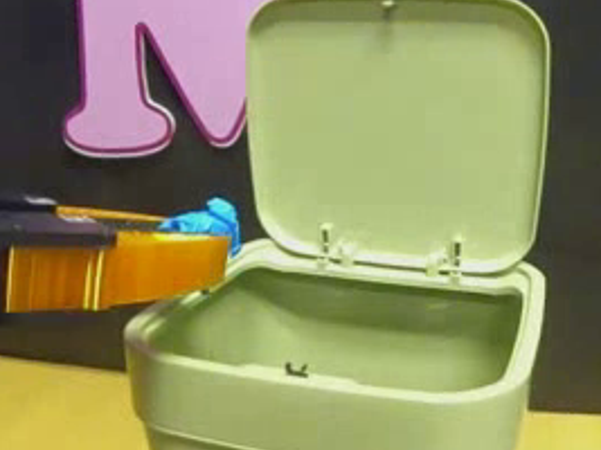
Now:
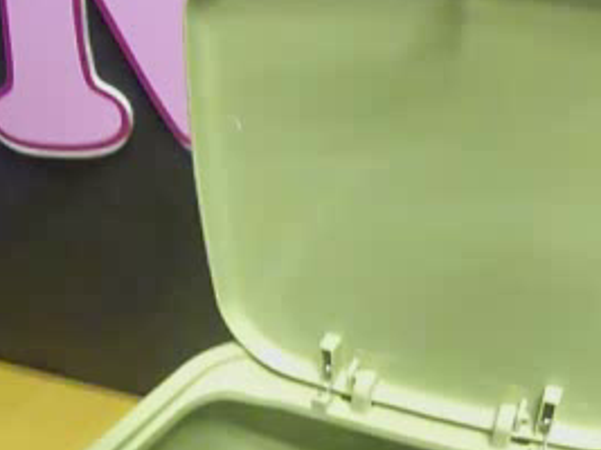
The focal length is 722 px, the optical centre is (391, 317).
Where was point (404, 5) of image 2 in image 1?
[361, 30]
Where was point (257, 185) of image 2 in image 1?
[284, 135]
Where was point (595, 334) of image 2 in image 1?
[478, 197]
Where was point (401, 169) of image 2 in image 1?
[365, 116]
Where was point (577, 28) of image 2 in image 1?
[446, 34]
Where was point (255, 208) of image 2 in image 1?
[282, 149]
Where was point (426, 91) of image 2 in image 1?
[376, 73]
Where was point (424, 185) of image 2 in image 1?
[377, 124]
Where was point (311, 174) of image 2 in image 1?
[316, 124]
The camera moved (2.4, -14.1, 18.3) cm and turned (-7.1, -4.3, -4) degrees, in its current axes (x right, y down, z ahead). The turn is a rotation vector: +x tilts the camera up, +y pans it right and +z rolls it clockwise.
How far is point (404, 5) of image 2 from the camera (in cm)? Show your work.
In image 1: (361, 30)
Lens distortion: too large to triangulate
Estimated depth: about 19.4 cm
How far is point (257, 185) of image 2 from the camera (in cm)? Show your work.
In image 1: (284, 135)
Lens distortion: too large to triangulate
Estimated depth: about 25.8 cm
